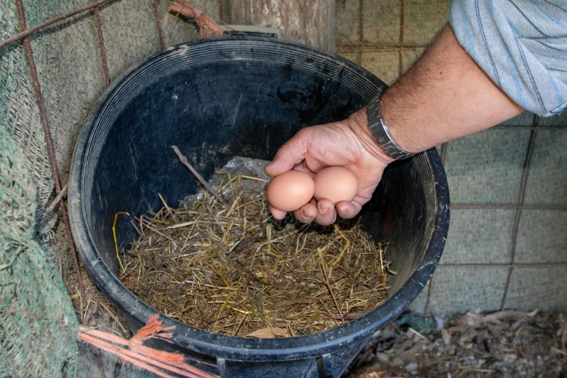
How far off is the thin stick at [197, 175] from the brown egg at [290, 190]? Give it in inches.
Approximately 7.5 inches
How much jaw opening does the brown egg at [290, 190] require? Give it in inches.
Approximately 1.7 inches
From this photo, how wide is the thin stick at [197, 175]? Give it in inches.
Approximately 0.2 inches
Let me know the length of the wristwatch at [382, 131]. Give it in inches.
Approximately 2.7 inches
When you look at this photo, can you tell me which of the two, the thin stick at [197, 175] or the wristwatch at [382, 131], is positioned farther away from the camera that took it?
The thin stick
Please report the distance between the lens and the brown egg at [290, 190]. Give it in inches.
Approximately 34.3 inches
